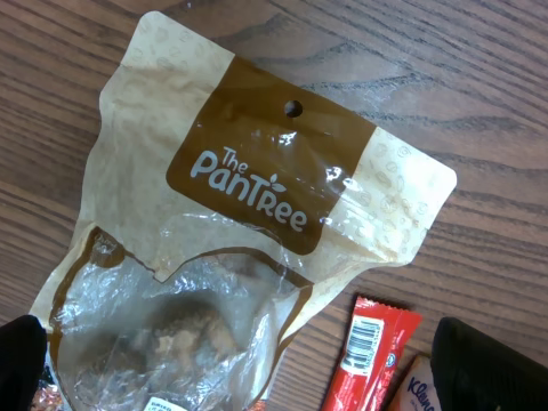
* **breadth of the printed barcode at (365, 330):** 0.6 in
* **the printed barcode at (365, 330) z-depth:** 7.4 in
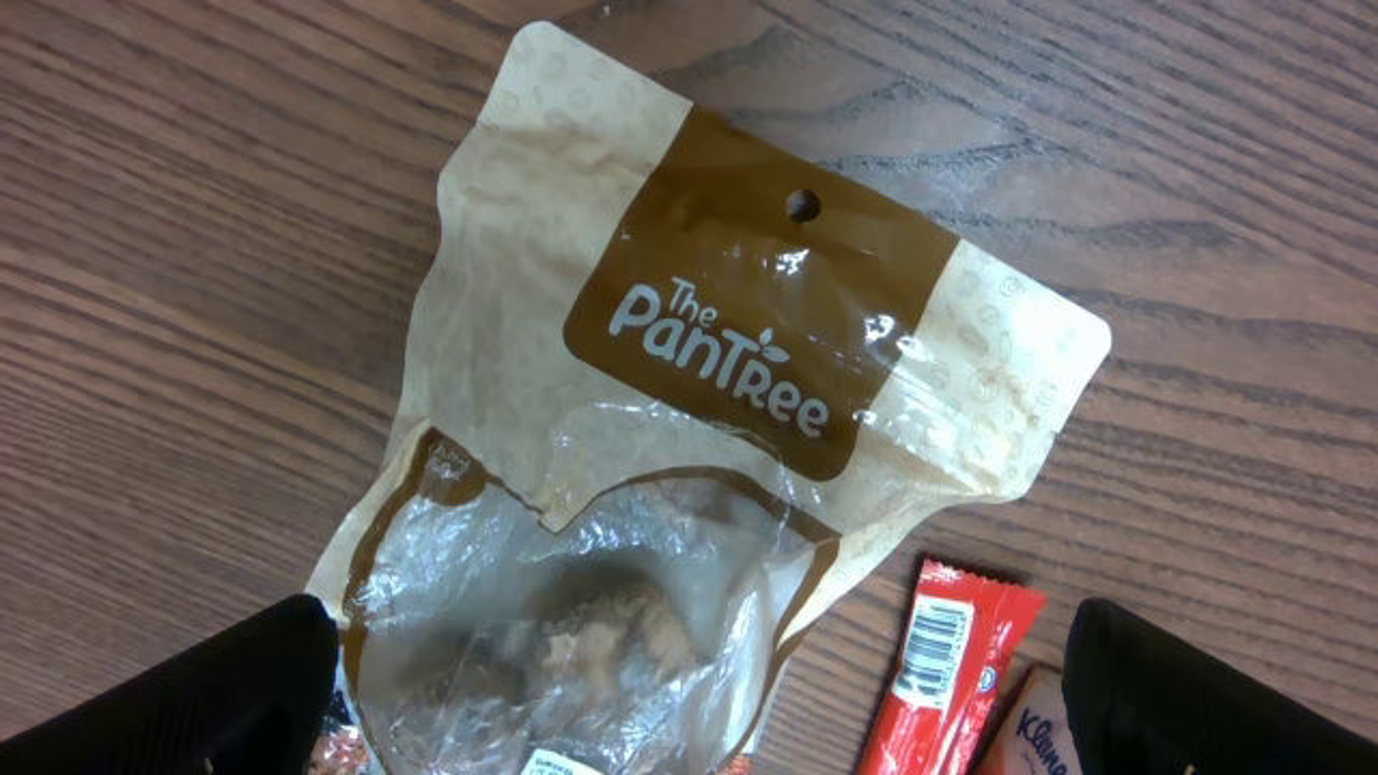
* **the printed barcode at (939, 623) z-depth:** 7.4 in
